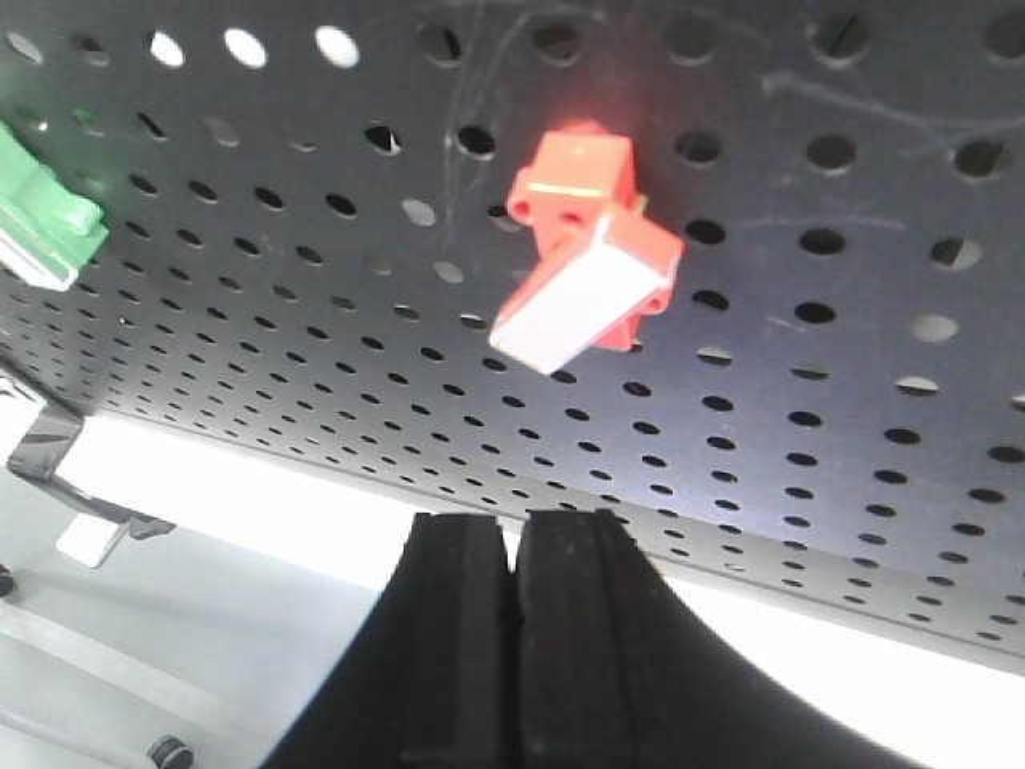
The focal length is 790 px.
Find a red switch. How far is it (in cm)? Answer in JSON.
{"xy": [602, 276], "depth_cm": 11.9}
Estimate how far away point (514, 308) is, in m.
0.13
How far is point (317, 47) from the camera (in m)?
0.13
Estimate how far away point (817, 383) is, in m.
0.17
